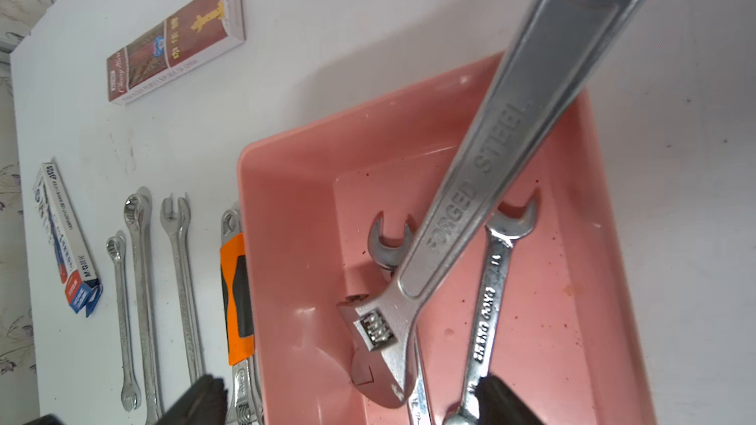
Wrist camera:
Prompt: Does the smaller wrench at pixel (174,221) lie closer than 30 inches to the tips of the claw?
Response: Yes.

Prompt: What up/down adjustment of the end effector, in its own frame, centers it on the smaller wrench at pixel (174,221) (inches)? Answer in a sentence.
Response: You'd move 3.1 inches down.

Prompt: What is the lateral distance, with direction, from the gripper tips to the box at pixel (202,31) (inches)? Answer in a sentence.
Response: My estimate is 5.0 inches left.

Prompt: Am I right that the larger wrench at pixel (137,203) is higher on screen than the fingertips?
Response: Yes.

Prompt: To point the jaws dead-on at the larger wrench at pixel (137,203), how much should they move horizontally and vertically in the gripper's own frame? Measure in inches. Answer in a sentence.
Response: It's 8.6 inches left and 3.0 inches down.

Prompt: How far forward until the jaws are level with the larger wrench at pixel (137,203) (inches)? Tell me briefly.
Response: Roughly 10.2 inches ahead of the tips.

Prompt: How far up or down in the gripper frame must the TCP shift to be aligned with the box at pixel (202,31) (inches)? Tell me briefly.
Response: 3.1 inches up in the wrist view.

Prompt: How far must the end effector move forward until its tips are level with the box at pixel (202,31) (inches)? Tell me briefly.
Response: Roughly 10.7 inches.

